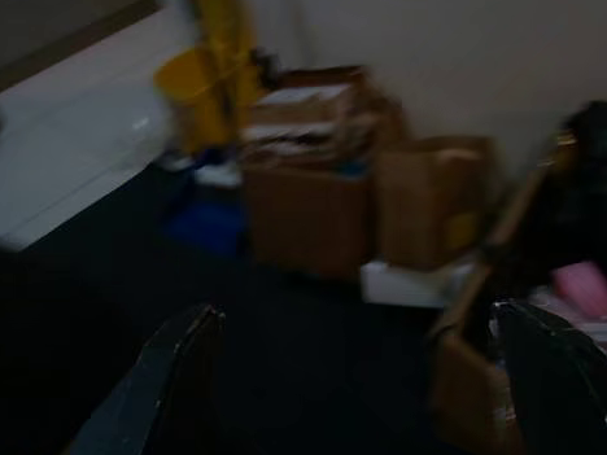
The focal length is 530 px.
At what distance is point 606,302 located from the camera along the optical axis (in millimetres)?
612

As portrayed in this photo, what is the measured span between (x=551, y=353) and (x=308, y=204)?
0.952m

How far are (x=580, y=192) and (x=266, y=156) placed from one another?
55.5cm

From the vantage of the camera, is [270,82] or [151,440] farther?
[270,82]

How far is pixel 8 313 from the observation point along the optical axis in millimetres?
377

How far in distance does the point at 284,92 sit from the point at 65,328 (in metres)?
0.762

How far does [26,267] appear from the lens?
387mm

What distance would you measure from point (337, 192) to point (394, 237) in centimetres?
13.6

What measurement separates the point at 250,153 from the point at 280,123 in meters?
0.090

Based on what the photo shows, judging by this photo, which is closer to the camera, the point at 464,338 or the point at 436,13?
the point at 464,338

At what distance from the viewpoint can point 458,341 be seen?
64.9 centimetres

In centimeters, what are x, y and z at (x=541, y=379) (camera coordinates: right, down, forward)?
(4.2, 2.7, 9.0)

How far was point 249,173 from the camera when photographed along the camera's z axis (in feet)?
3.490

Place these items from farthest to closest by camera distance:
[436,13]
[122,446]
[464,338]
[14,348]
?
[436,13] → [464,338] → [14,348] → [122,446]

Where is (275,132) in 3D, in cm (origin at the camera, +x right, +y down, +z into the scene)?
(-5.2, -17.8, 101.2)

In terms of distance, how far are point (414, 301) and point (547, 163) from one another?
36.2cm

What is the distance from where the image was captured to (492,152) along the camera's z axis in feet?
3.316

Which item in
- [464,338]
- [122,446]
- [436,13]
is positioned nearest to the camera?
[122,446]

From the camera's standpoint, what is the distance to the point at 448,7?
90.6 centimetres

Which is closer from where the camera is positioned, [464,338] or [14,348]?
[14,348]

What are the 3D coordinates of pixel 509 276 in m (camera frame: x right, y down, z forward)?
(0.285, 0.068, 0.722)

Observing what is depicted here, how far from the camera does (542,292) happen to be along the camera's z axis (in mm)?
658

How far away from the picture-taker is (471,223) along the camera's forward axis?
991 mm
